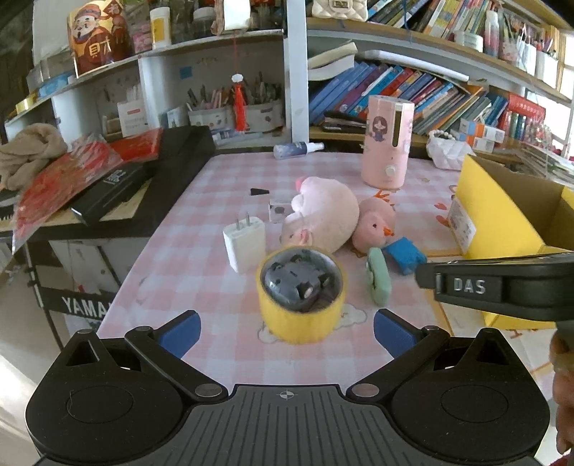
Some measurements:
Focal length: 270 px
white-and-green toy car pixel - No white-and-green toy car visible
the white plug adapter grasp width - 1.8 inches
